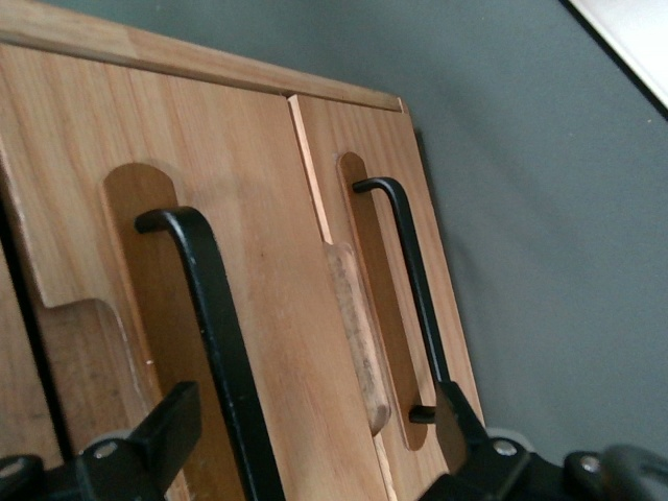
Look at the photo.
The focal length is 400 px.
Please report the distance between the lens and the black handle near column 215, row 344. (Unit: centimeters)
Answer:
About 12 centimeters from the camera.
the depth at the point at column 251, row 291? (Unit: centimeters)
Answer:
Looks like 19 centimeters.
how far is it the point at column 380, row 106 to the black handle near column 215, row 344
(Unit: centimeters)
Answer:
They're about 26 centimeters apart.
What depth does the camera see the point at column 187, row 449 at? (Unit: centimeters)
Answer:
That's 13 centimeters.
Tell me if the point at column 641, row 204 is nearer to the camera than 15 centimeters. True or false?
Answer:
False.
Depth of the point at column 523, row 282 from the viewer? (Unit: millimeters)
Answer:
343 millimeters from the camera.
